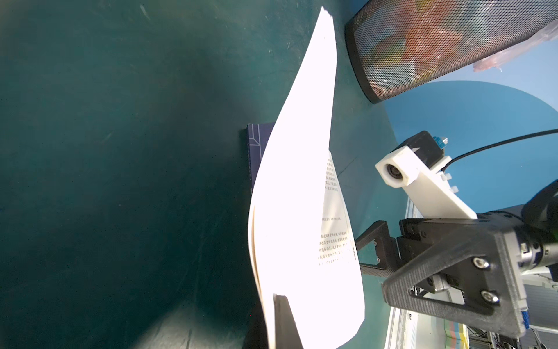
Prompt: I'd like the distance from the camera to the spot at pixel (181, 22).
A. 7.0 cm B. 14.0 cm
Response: B.

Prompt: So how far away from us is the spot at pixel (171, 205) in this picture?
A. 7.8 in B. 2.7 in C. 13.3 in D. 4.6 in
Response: D.

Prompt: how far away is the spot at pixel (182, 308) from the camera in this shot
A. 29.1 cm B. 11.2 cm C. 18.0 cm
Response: B.

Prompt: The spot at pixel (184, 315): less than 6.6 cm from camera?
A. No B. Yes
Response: A.

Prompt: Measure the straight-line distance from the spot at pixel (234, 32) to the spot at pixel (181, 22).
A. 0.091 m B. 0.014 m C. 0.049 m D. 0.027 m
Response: C.

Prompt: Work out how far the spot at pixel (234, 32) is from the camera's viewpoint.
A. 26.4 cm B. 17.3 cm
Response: B.

